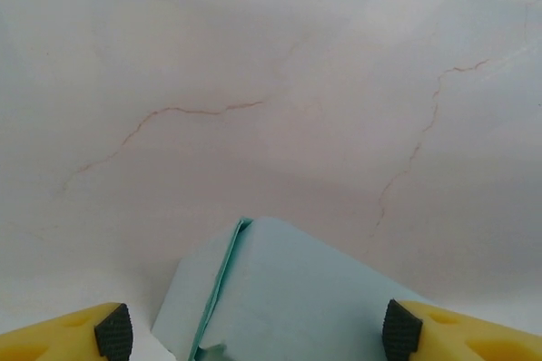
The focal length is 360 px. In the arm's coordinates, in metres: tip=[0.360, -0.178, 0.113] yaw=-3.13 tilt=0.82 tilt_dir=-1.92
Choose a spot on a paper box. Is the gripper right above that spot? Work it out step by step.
Paper box: pixel (271, 315)
Going straight down, the gripper lands at: (252, 320)
Offset right in the image ≈ 0.006 m
Offset up in the image ≈ 0.001 m
Image right, in the arm's axes = (cos(yaw), sin(yaw)) = (cos(-3.13), sin(-3.13)) = (-1.000, -0.012)
Image up, in the arm's axes = (-sin(yaw), cos(yaw)) = (0.012, -1.000)
Move = offset right · image right + offset up · image up = 0.006 · (-1.000, -0.012) + 0.001 · (0.012, -1.000) = (-0.006, -0.001) m
Goal = tip + move = (0.360, -0.178) + (-0.006, -0.001) = (0.354, -0.179) m
Distance to move = √((-0.006)² + (-0.001)²) = 0.006 m
Lined up (within 0.02 m)? 0.006 < 0.02, so yes
